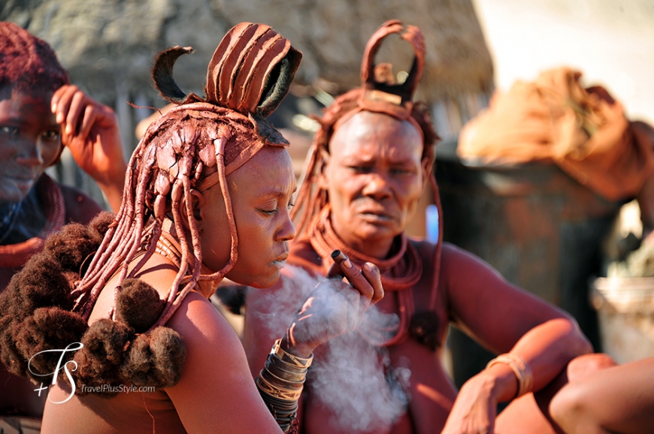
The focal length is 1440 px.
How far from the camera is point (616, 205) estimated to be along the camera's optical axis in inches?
456

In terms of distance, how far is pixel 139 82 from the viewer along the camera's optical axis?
9.55 metres

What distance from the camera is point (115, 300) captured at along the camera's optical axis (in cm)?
341

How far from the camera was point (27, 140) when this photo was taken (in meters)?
5.50

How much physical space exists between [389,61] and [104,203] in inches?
107

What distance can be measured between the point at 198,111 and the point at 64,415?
0.87 meters

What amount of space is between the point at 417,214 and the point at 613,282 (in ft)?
6.08

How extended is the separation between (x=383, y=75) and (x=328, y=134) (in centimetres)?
36

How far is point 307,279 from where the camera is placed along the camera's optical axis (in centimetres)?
582

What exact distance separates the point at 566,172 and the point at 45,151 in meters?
6.19

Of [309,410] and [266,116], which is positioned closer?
[266,116]

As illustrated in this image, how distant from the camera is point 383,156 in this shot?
5.93 metres

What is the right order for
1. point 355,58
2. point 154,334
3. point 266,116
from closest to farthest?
point 154,334
point 266,116
point 355,58

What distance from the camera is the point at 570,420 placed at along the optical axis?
5.01 m

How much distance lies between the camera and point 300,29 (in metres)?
10.3

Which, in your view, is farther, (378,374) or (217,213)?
(378,374)

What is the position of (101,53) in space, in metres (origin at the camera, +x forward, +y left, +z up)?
(9.44, 1.47, 1.07)

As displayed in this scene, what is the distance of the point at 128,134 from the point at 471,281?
12.7 feet

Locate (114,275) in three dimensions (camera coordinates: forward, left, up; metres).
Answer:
(3.63, 0.53, -0.15)

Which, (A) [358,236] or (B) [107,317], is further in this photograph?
(A) [358,236]

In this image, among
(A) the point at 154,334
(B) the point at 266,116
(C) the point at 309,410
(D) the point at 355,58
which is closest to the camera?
(A) the point at 154,334

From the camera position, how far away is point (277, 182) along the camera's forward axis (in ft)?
12.5

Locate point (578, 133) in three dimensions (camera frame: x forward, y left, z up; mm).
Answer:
(10656, -1857, 619)
